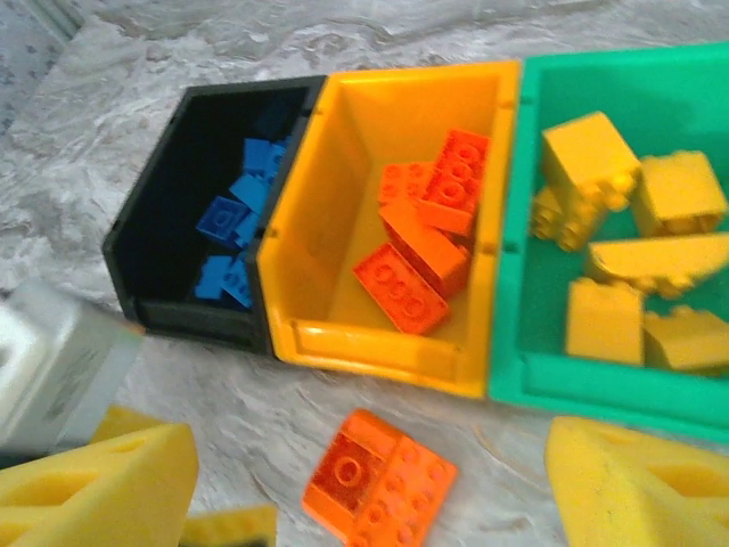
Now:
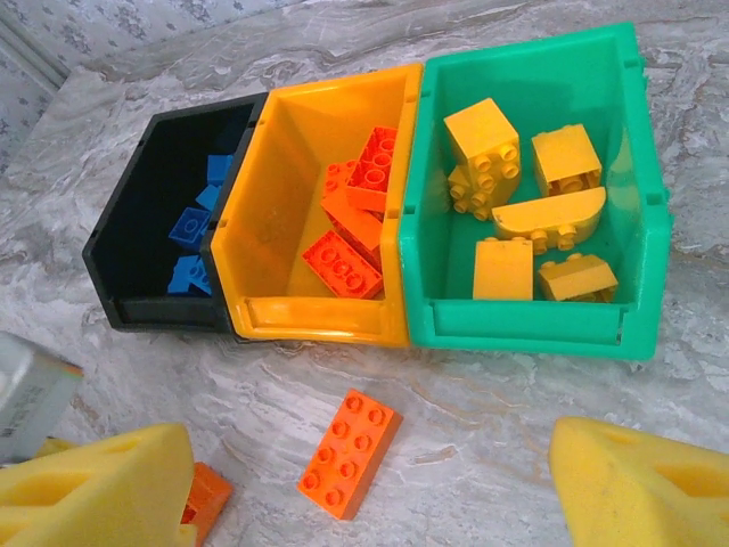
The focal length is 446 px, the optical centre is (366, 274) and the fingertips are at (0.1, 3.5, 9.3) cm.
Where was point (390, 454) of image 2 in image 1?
[449, 515]
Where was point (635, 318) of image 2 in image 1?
out of view
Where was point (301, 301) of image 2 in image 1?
[359, 332]
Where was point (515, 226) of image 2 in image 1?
[619, 269]
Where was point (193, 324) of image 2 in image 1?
[225, 339]
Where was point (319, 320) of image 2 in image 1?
[379, 356]
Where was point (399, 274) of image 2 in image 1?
[489, 320]
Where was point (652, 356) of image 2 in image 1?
out of view
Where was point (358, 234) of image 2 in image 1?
[422, 253]
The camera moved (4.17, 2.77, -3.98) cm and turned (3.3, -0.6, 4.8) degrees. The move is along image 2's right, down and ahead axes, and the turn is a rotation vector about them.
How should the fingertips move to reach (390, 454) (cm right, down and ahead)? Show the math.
Same point in image 1: (449, 515)
Lens distortion: small
Corrected for the turn = (449, 515) rotated by (-3.3, 0.6, -4.8) degrees = (478, 541)
Disparity in x = 478 - 390 = 88 px
Pixels from centre = 478 - 366 = 112 px
Depth = (focal length · move right - pixels from centre · move ahead) / disparity = (446 · 4.17 - 112 · (-3.98)) / 88 = (1859.82 - (-445.76)) / 88 = 2305.58 / 88 = 26.2 cm
Right of the camera = (x - centre x) · depth / focal length = (390 - 366) · 26.2 / 446 = 1.4 cm
Down from the camera = (y - centre y) · depth / focal length = (454 - 274) · 26.2 / 446 = 10.6 cm
Offset = (right, down, depth) - fingertips = (1.4, 10.6, 26.2) - (0.1, 3.5, 9.3) = (1.3, 7.1, 16.9) cm
Between the fingers? no
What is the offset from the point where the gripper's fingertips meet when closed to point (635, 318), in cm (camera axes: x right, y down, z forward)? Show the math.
Same point in image 1: out of view, so can't triangulate
Depth by eye ≈ 20.4 cm
Right of the camera = (x - centre x) · depth / focal length = (635 - 366) · 20.4 / 446 = 12.3 cm
Down from the camera = (y - centre y) · depth / focal length = (318 - 274) · 20.4 / 446 = 2.0 cm
Offset = (right, down, depth) - fingertips = (12.3, 2.0, 20.4) - (0.1, 3.5, 9.3) = (12.2, -1.5, 11.1) cm
Between the fingers? no
